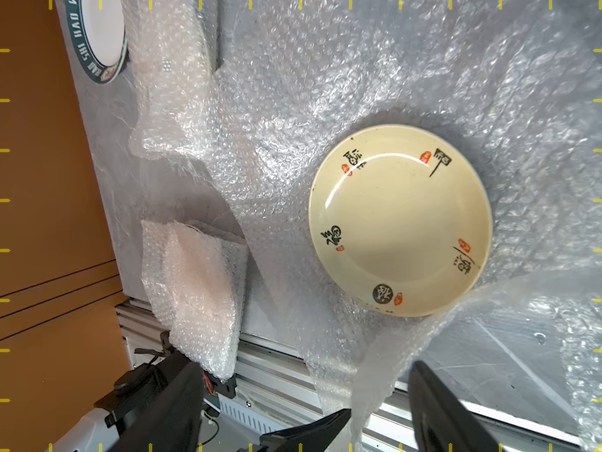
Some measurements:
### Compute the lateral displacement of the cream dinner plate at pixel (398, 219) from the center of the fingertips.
Right 8.1 cm

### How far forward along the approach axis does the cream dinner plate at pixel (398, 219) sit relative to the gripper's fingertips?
~16.5 cm

